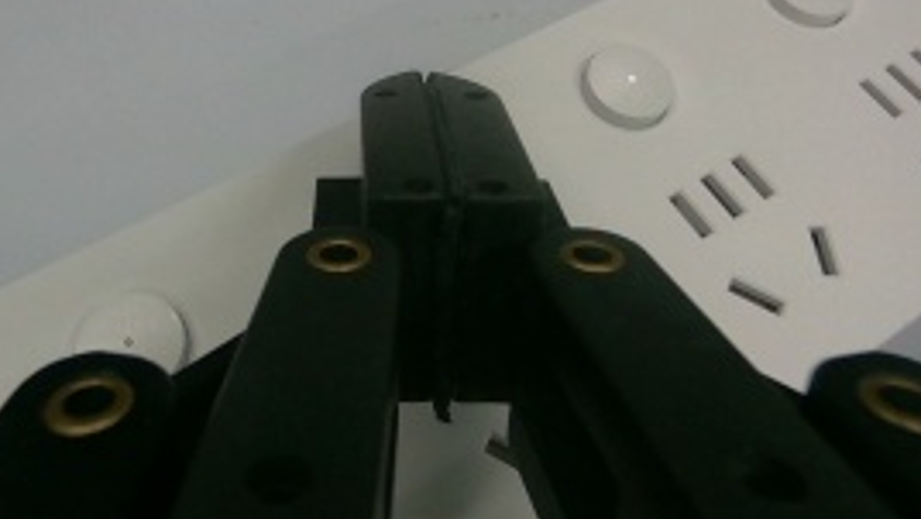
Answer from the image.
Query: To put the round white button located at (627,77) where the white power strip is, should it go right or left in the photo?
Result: Right.
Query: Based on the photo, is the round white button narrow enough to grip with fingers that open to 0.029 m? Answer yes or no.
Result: Yes.
